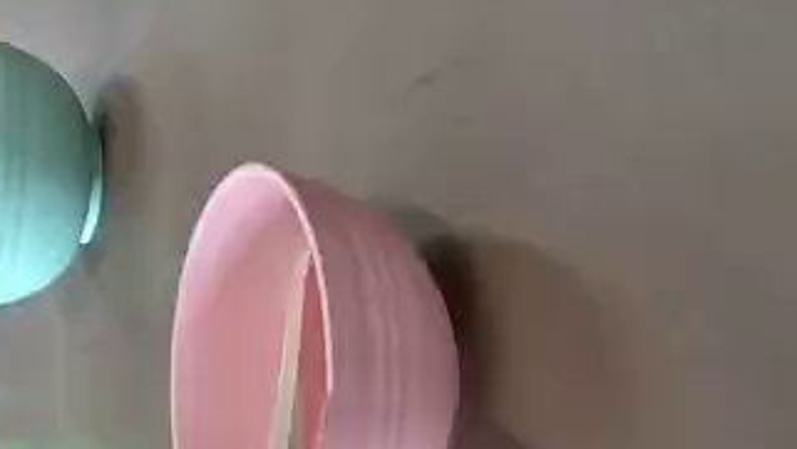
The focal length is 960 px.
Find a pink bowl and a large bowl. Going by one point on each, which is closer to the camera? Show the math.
Pink bowl: at (381, 365), depth ≈ 23.0 cm
Large bowl: at (21, 147), depth ≈ 60.3 cm
Comparison: 23.0 < 60.3
Closer to the camera: pink bowl
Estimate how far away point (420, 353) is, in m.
0.243
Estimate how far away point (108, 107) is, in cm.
67.7
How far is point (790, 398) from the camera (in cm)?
17.7
